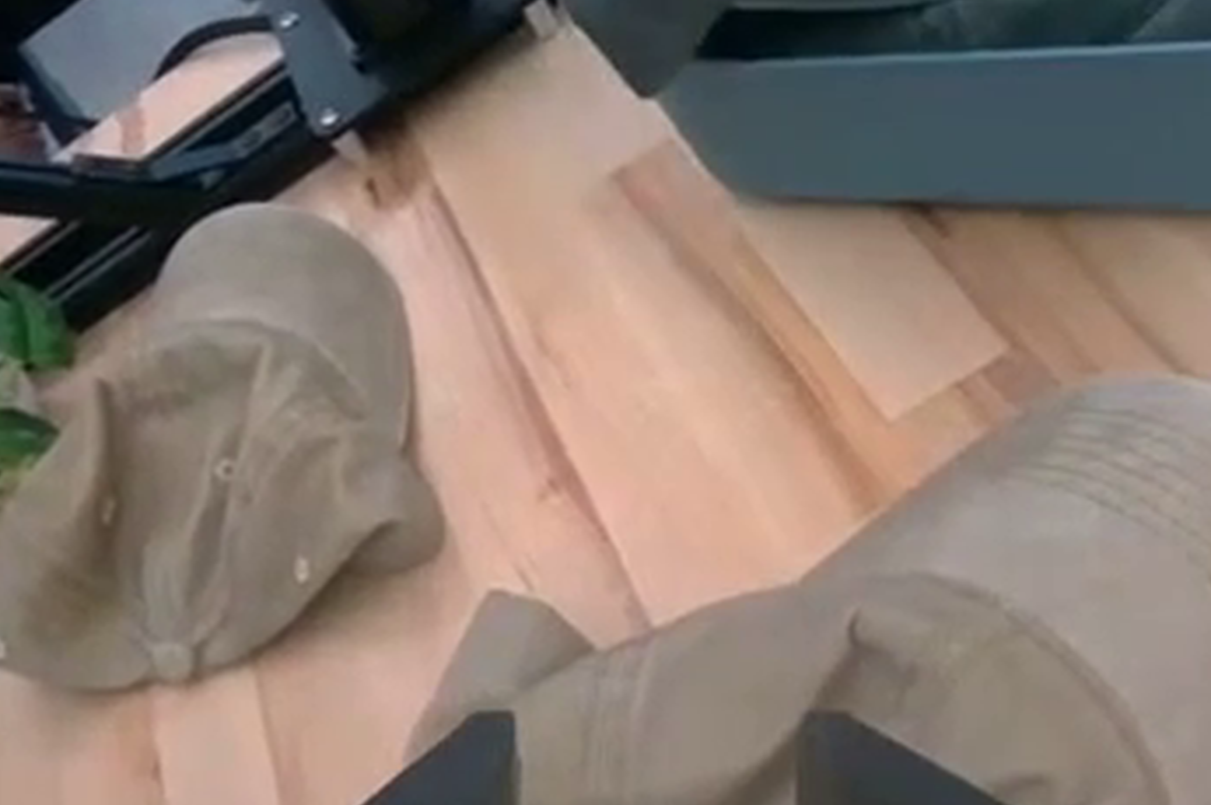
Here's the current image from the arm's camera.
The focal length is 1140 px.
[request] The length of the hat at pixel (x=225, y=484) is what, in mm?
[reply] About 196 millimeters.
